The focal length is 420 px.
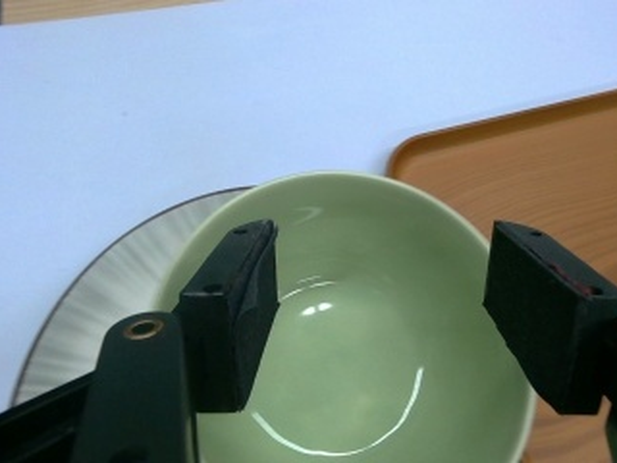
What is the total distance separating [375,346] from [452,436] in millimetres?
51

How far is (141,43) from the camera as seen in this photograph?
29.0 cm

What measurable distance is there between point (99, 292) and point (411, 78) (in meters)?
0.231

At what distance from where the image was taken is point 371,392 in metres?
0.179

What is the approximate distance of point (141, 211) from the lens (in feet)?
0.757

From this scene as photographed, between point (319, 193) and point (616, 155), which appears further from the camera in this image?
point (616, 155)

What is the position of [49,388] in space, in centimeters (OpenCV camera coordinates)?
(-9.9, 6.0, 16.8)

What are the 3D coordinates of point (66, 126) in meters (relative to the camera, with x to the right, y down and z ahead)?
(-0.140, -0.061, 0.255)

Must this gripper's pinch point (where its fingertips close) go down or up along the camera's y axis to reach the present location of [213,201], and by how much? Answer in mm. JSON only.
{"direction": "up", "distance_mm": 22}

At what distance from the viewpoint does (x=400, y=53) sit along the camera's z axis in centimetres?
29.7

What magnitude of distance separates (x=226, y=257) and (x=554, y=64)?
0.321 metres

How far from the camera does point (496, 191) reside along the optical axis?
0.240 m

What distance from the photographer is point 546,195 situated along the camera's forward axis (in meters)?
0.239

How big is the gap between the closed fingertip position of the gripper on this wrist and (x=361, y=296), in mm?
86

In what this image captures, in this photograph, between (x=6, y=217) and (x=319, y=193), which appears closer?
(x=319, y=193)

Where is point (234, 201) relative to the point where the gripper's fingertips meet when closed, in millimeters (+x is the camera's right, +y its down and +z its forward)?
(-45, -18, 38)

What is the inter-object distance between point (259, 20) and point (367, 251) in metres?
0.213

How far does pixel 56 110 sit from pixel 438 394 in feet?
0.859

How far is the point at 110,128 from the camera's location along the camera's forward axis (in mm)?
256

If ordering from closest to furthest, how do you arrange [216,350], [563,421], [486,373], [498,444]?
[216,350], [498,444], [486,373], [563,421]

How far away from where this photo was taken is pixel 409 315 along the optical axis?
185 mm

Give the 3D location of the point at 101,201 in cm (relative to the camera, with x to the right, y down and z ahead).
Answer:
(-11.0, -1.6, 23.3)

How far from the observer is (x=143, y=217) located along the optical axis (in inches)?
9.02

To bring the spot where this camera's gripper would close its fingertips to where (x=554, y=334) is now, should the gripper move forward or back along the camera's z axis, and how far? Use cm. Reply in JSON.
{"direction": "back", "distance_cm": 3.8}

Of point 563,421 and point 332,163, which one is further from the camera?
point 332,163

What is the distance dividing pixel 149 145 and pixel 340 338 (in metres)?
0.157

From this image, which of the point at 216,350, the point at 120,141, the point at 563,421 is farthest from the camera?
the point at 120,141
